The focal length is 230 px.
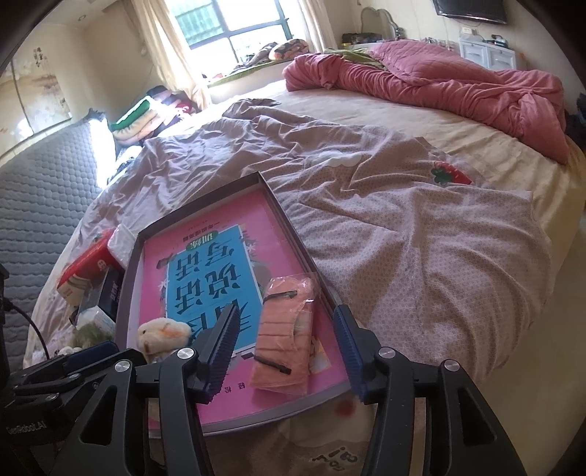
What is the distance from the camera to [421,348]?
0.141 metres

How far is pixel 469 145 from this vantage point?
28.0 cm

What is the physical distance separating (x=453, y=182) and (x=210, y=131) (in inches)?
31.20

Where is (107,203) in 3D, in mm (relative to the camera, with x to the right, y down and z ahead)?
(-618, -160, 576)

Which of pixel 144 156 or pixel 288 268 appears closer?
pixel 288 268

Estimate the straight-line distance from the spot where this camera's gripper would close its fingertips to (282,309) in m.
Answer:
0.043

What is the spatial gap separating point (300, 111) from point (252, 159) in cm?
36.1

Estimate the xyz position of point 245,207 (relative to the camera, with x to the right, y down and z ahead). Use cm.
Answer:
(-6.1, -6.1, 31.2)

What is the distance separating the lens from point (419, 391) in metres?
0.062

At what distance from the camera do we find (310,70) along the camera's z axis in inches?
30.28

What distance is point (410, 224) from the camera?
0.203 metres

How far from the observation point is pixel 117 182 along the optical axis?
61.9cm

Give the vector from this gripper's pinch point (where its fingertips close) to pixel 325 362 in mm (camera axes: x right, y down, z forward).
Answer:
(26, 46, 22)

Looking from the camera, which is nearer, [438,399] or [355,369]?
[438,399]

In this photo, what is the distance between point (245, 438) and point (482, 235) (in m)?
0.286

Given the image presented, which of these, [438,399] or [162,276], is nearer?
[438,399]

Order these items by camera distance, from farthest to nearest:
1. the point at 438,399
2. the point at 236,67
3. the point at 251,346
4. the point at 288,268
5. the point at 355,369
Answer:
the point at 236,67 → the point at 288,268 → the point at 251,346 → the point at 355,369 → the point at 438,399

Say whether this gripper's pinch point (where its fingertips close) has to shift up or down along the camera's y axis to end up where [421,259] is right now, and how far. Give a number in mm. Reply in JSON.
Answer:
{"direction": "up", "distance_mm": 28}

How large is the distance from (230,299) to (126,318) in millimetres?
142

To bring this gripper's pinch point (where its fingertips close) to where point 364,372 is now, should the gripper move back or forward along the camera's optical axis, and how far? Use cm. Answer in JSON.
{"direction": "back", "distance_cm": 6.0}

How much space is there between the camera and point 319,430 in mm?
128

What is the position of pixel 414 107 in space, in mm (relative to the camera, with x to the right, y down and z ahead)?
(348, -399, 465)

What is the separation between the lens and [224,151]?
1.790 ft

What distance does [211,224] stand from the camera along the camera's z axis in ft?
1.017

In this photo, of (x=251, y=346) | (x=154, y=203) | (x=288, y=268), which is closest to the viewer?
(x=251, y=346)

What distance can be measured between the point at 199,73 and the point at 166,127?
1041 mm

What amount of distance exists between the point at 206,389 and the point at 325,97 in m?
0.910
